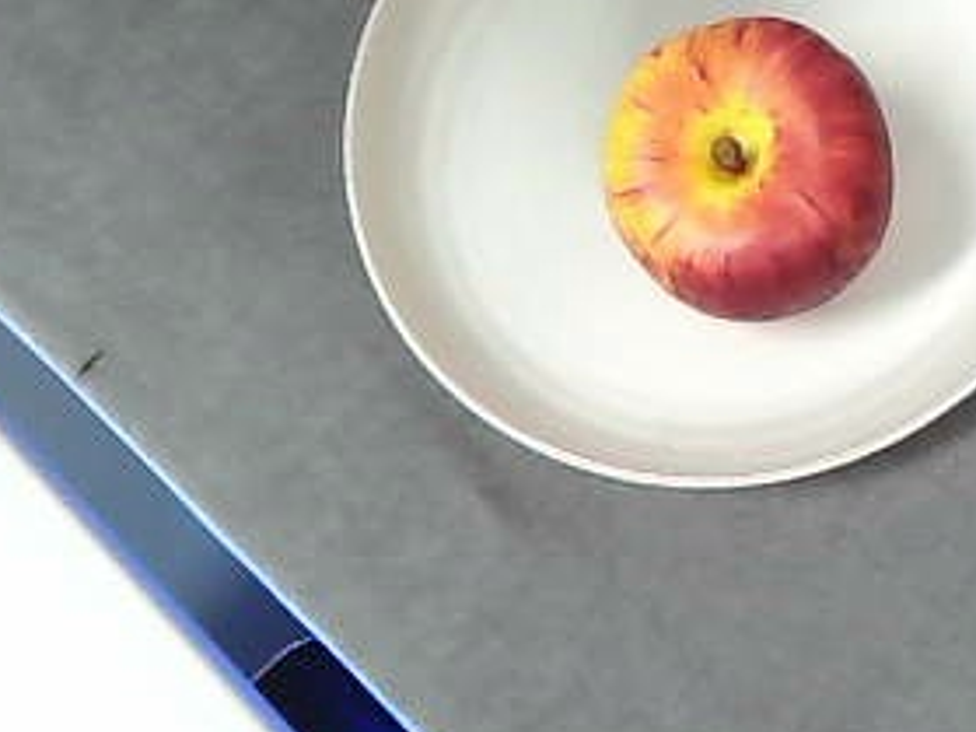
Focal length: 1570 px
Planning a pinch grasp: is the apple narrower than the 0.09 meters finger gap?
Yes.
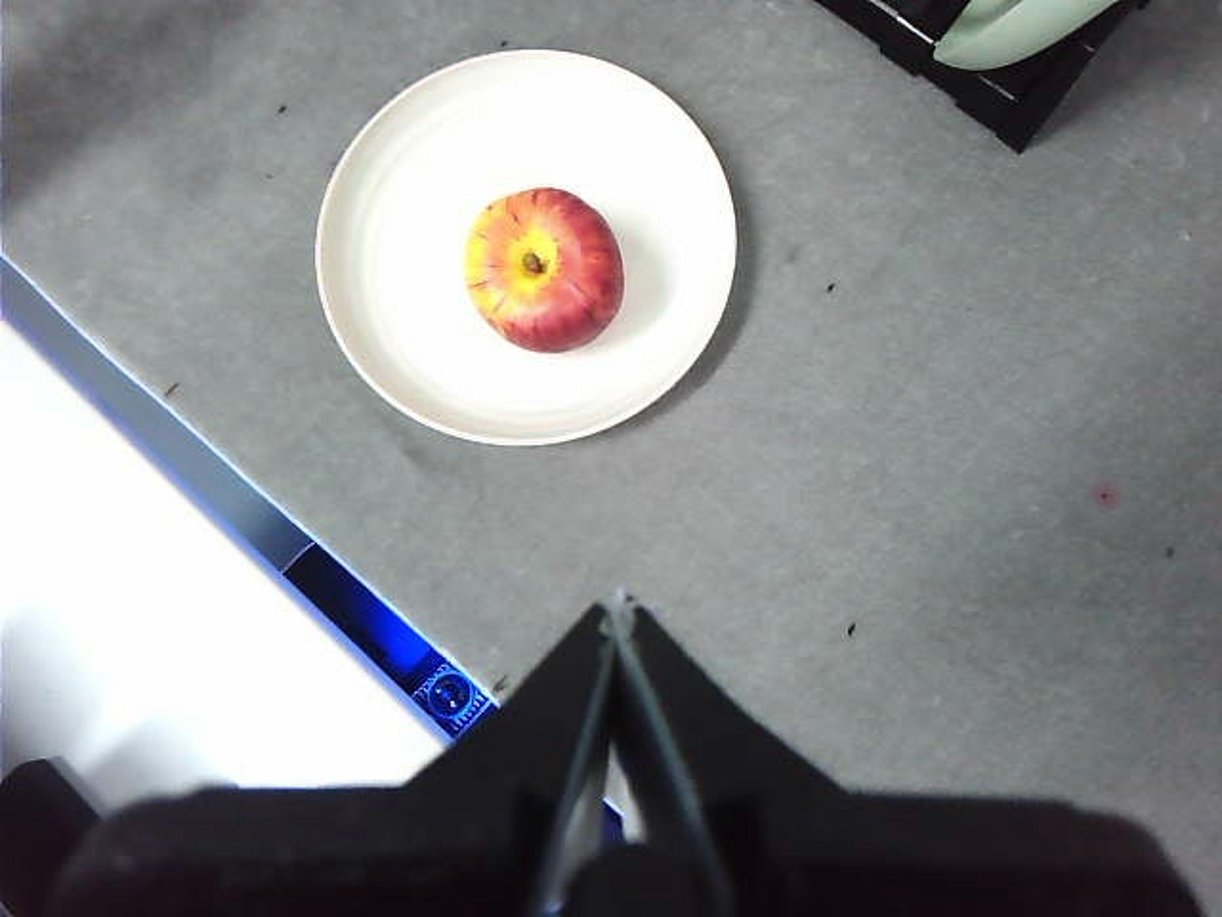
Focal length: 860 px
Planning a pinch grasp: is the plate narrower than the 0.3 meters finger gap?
Yes.
